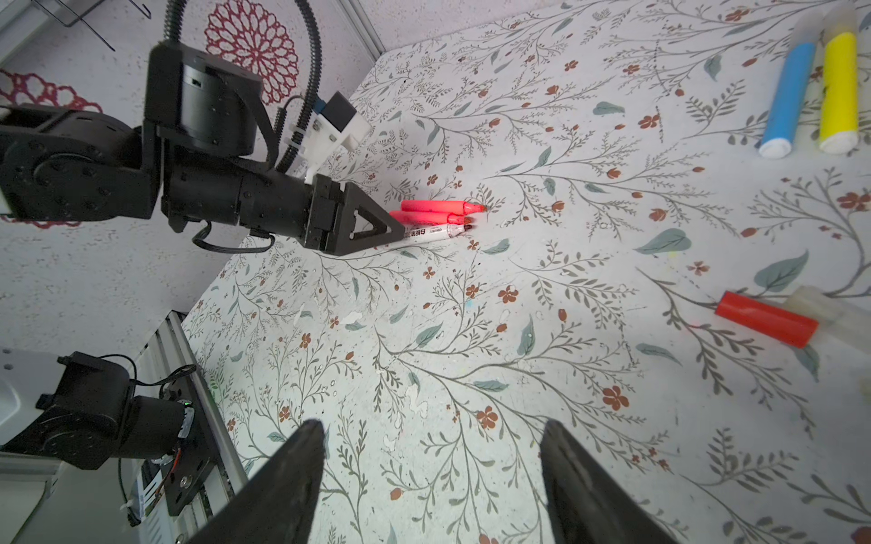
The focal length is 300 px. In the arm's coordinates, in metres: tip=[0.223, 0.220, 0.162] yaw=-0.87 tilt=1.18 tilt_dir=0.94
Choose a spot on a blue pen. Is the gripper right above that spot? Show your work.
Blue pen: pixel (787, 104)
Going straight down, the gripper lands at: (543, 473)
Gap right in the picture ≈ 0.223 m
Gap up in the picture ≈ 0.199 m
Picture right, in the arm's axes = (cos(yaw), sin(yaw)) = (cos(-0.87), sin(-0.87)) = (0.645, -0.764)
Picture up, in the arm's axes = (-sin(yaw), cos(yaw)) = (0.764, 0.645)
Move = gap right × picture right + gap up × picture up = 0.223 × (0.645, -0.764) + 0.199 × (0.764, 0.645) = (0.296, -0.042) m
Target = tip + move = (0.223, 0.220) + (0.296, -0.042) = (0.519, 0.178) m
Distance to move = √(0.296² + (-0.042)²) = 0.299 m
Lined up (within 0.02 m)? 0.299 ≥ 0.02, so no
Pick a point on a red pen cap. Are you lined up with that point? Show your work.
Red pen cap: pixel (778, 323)
Going straight down, the gripper lands at: (543, 473)
Gap right in the picture ≈ 0.144 m
Gap up in the picture ≈ 0.058 m
Picture right, in the arm's axes = (cos(yaw), sin(yaw)) = (cos(-0.87), sin(-0.87)) = (0.645, -0.764)
Picture up, in the arm's axes = (-sin(yaw), cos(yaw)) = (0.764, 0.645)
Move = gap right × picture right + gap up × picture up = 0.144 × (0.645, -0.764) + 0.058 × (0.764, 0.645) = (0.137, -0.073) m
Target = tip + move = (0.223, 0.220) + (0.137, -0.073) = (0.360, 0.147) m
Distance to move = √(0.137² + (-0.073)²) = 0.155 m
Lined up (within 0.02 m)? 0.155 ≥ 0.02, so no
